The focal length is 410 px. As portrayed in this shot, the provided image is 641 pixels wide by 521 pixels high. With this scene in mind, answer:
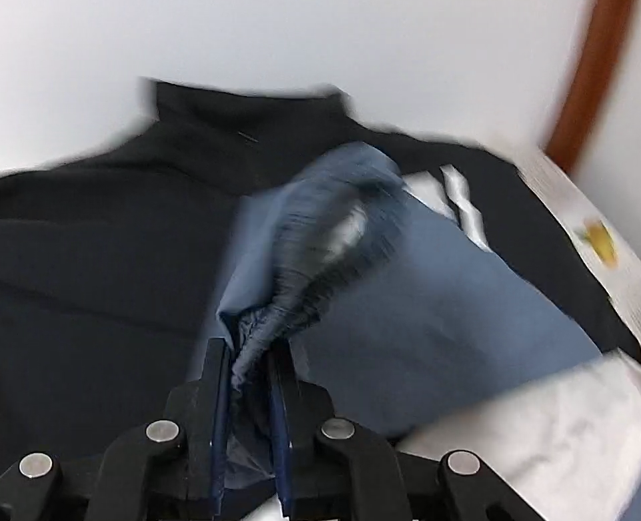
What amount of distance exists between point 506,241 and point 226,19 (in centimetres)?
33.6

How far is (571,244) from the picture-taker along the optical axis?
1.233 feet

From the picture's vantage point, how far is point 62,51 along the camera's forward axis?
277 mm

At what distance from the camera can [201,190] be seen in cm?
32.7

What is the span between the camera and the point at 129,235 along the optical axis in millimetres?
276

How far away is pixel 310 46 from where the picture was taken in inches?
14.83

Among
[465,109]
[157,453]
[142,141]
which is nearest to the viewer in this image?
[157,453]

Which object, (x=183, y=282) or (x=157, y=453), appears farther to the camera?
(x=183, y=282)

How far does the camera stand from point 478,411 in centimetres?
24.2

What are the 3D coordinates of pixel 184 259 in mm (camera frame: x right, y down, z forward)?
(-96, 0, 278)

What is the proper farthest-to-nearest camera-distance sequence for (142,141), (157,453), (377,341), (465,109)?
(465,109), (142,141), (377,341), (157,453)

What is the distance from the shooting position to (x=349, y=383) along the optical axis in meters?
0.220

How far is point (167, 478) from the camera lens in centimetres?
6.3

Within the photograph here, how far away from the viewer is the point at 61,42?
27.1 centimetres

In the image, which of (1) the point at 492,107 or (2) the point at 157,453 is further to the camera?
(1) the point at 492,107

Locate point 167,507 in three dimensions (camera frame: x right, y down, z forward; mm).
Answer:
(-25, 45, 60)

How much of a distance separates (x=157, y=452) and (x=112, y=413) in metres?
0.161

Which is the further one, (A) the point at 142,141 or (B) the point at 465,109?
(B) the point at 465,109

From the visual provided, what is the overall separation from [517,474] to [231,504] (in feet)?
0.573

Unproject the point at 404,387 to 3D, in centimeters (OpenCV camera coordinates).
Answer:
(5.1, 7.3, 22.6)

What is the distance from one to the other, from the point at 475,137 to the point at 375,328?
430 mm

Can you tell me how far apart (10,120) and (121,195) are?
0.531 ft

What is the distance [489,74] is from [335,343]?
18.00 inches
